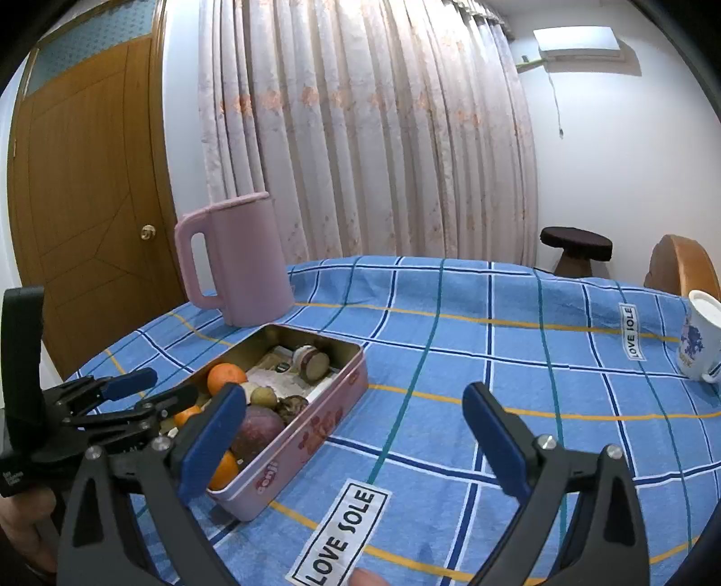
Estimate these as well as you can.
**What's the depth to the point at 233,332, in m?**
about 0.433 m

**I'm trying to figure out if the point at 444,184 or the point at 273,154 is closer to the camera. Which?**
the point at 273,154

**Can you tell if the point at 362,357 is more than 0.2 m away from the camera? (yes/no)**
yes

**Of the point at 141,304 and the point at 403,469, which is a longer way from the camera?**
the point at 141,304

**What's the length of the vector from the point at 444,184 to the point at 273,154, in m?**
about 0.933 m

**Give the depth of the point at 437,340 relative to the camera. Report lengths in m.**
about 0.337 m

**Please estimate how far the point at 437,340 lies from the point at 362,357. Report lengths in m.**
about 0.119 m

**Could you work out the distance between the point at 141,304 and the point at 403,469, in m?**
about 1.120 m

